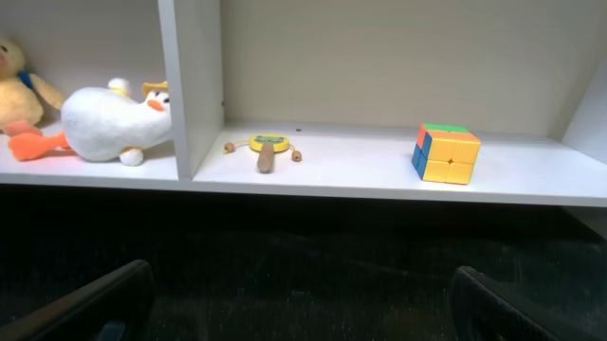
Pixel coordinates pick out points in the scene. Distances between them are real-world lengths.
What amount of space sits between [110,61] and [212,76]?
16.8 cm

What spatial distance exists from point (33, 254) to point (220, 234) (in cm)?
20.3

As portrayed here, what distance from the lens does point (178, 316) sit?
282mm

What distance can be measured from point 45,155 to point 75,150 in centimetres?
4.8

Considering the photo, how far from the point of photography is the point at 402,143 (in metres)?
0.442

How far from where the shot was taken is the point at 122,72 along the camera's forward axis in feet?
1.447

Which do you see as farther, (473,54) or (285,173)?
(473,54)

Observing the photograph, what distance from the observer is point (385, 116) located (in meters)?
0.491

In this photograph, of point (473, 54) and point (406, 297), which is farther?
point (473, 54)

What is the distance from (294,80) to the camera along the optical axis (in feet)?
1.526

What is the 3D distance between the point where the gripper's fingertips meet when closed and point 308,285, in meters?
0.240

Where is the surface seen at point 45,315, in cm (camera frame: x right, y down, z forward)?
(-5.3, 3.0, 6.4)

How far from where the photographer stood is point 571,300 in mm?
321

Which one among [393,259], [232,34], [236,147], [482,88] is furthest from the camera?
[482,88]

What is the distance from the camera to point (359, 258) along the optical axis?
1.193 ft

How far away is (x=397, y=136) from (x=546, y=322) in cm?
41.8

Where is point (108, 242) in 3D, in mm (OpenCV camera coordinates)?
(-230, 81, 366)

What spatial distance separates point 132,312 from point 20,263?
360mm

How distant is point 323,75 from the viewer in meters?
0.461

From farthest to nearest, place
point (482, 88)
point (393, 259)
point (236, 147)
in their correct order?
point (482, 88), point (236, 147), point (393, 259)

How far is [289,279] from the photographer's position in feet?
1.078

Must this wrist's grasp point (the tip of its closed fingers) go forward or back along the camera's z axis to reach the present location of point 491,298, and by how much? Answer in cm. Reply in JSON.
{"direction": "back", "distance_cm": 2.1}

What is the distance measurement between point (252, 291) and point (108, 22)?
0.399m

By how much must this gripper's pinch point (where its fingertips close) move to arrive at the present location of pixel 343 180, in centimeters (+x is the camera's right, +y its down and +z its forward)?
(4.5, -2.3, 23.6)

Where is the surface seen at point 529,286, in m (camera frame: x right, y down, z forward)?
(0.248, 0.123, 0.335)

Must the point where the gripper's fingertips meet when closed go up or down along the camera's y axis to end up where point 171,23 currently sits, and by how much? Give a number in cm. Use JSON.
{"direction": "up", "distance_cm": 15.9}

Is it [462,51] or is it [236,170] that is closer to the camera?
[236,170]
